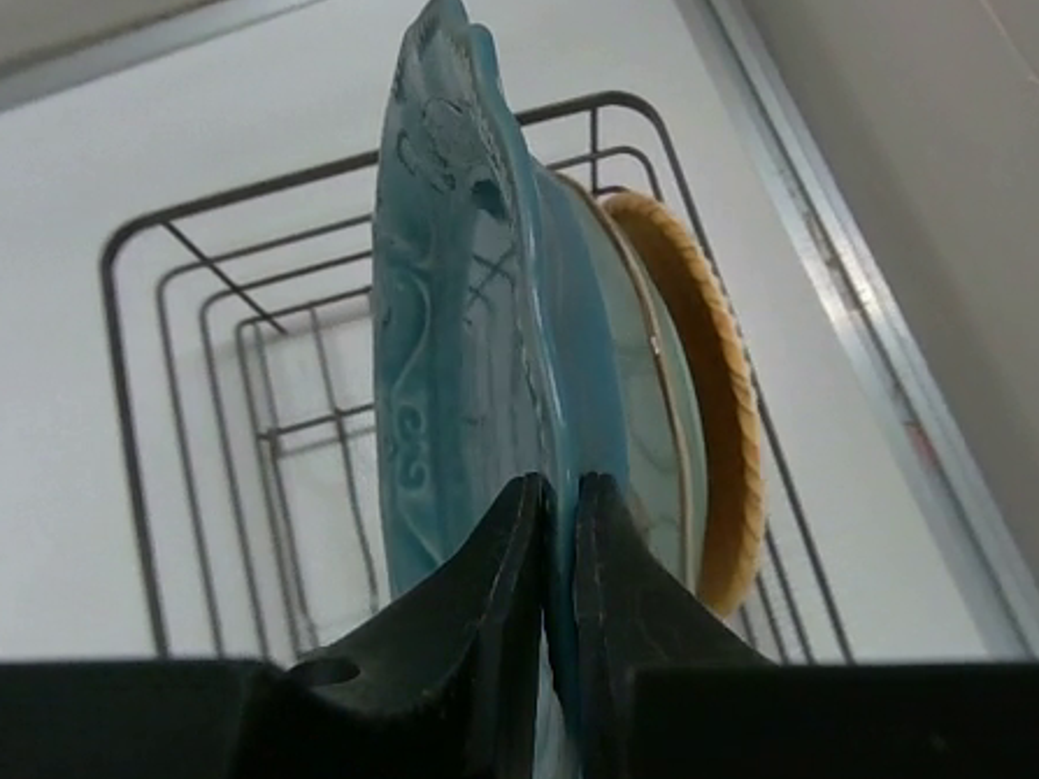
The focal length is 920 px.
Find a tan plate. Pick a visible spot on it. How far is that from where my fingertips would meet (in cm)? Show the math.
Where the fingertips would meet: pixel (565, 493), depth ≈ 14.9 cm
Tan plate: pixel (677, 268), depth ≈ 31.8 cm
Forward = object depth − fingertip depth = 31.8 − 14.9 = 16.9 cm
Right of the fingertips ≈ 3.3 cm
Down from the fingertips ≈ -5.6 cm
Total distance = √(forward² + right² + down²) = √(16.9² + 3.3² + (-5.6)²) = 18.1 cm
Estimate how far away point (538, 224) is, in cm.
14.2
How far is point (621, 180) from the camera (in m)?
0.51
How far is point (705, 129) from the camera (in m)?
0.52
